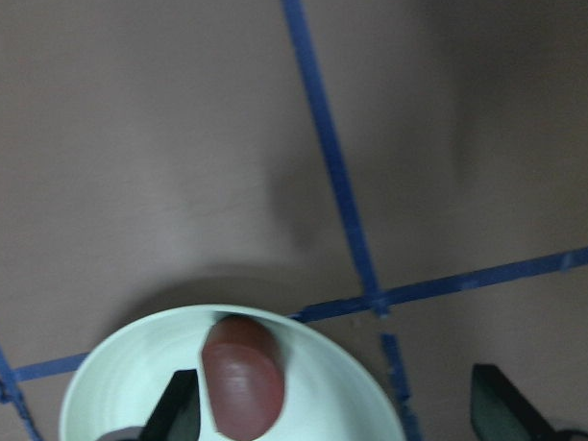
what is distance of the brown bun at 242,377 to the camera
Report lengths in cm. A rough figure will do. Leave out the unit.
22
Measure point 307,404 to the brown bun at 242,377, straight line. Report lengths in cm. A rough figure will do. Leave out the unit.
6
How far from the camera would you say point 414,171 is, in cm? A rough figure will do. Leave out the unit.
22
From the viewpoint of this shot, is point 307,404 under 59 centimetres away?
Yes
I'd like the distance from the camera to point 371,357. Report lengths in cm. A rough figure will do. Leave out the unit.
25
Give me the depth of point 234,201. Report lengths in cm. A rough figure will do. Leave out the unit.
23
